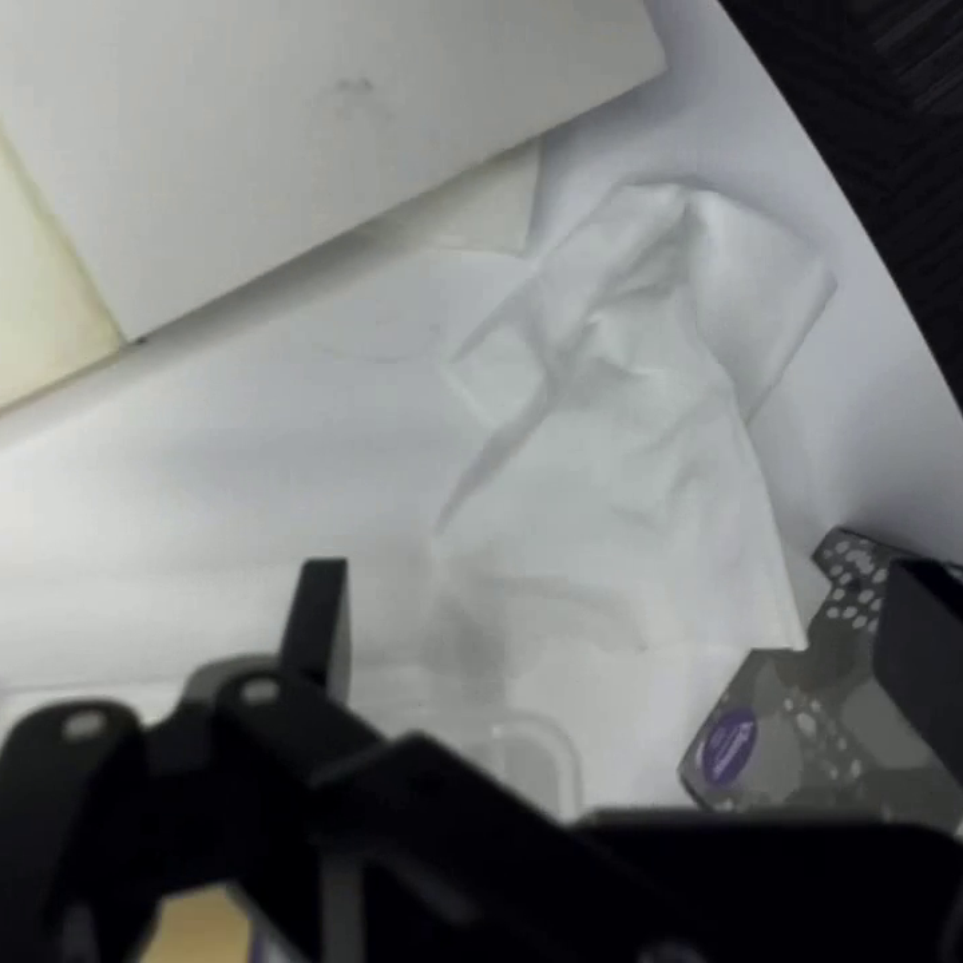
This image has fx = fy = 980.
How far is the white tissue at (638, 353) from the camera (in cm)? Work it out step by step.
Actual size: about 16.6 cm
Edges: (614, 647), (652, 186)
Size in the image = sqrt((652 - 614)^2 + (647 - 186)^2) = 463 px
Distance = focal length * actual size / size in the image = 980 * 16.6 / 463 = 35.1 cm
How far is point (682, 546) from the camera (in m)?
0.360
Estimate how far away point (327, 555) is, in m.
0.343
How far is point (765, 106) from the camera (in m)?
0.348
